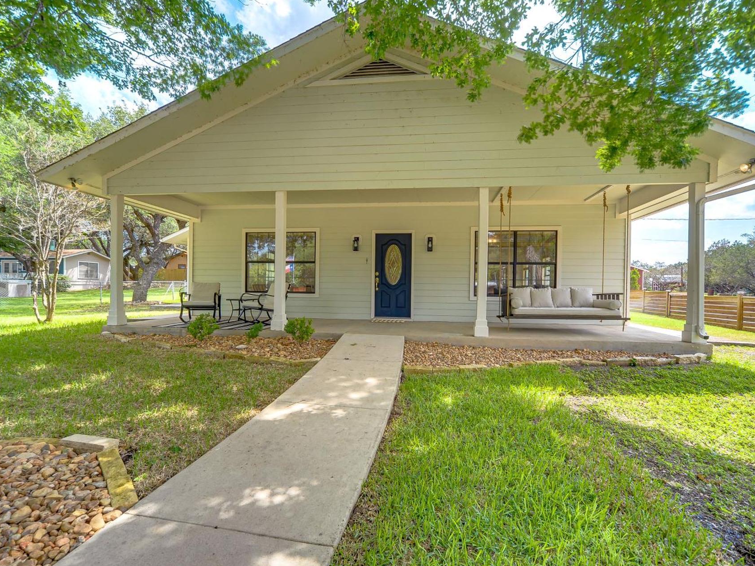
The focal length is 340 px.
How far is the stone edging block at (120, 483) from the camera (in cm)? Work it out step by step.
Edges: (109, 448), (127, 509)
Physical span ≈ 37.6 cm
Span in pixels = √((127 − 109)² + (509 − 448)²) = 64 px
Distance from the camera = focal length × physical span / span in pixels = 340 × 37.6 / 64 = 199.8 cm
